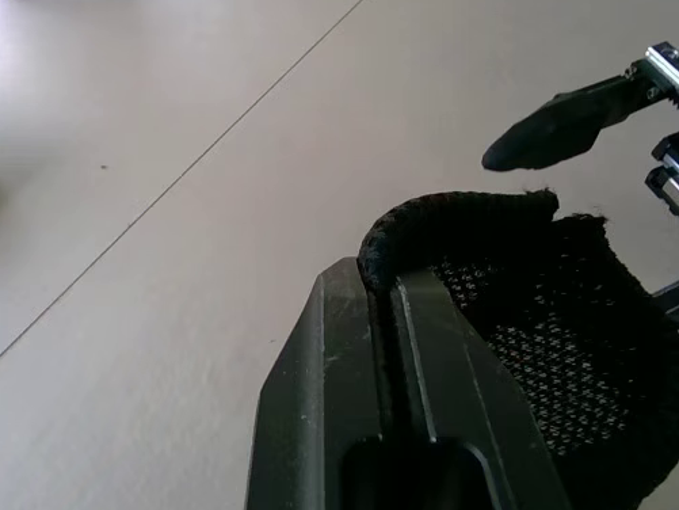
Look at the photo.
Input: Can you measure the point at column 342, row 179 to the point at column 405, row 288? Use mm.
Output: 238 mm
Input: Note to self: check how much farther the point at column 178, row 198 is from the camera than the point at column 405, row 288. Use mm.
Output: 216 mm
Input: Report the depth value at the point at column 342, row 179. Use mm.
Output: 311 mm
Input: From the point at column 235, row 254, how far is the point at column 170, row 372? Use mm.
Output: 70 mm
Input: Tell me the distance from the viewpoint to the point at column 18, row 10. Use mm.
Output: 369 mm
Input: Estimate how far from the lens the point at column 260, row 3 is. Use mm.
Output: 397 mm
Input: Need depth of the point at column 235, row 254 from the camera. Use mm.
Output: 280 mm
